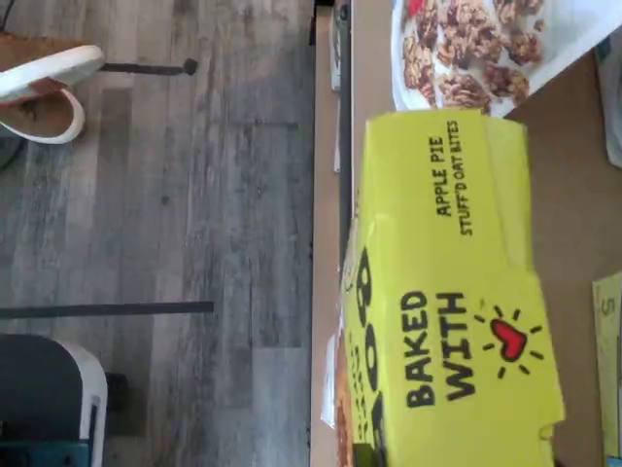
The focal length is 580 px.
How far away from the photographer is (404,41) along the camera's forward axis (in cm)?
31.5

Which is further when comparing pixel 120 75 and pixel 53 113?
pixel 120 75

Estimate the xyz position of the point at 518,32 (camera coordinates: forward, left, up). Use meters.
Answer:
(0.236, -0.080, 0.085)

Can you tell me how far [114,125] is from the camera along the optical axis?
43.31 inches

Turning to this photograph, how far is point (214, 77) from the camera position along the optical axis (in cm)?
113.4

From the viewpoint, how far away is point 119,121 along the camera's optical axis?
1.10 metres

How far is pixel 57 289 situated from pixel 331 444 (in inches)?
21.06

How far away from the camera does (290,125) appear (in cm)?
111.5

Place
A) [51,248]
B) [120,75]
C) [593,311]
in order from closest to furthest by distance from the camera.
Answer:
[593,311] → [51,248] → [120,75]

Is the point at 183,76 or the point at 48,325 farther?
the point at 183,76

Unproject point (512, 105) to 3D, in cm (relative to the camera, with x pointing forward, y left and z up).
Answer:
(26.9, -8.8, 6.3)

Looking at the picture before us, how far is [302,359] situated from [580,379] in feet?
2.34

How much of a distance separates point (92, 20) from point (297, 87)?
0.42 metres

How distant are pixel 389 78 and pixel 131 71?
0.91 metres

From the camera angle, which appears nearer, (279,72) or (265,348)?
(265,348)

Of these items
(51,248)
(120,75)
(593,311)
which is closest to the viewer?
(593,311)

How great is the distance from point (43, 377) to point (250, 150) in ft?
1.88

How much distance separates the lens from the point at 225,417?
38.37 inches

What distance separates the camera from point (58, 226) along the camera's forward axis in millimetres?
1045

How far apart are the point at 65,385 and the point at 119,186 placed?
19.29 inches

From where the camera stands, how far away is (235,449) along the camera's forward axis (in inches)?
37.91

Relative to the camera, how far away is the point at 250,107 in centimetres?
112.1

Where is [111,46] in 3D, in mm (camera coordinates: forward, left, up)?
(1143, 403, 383)
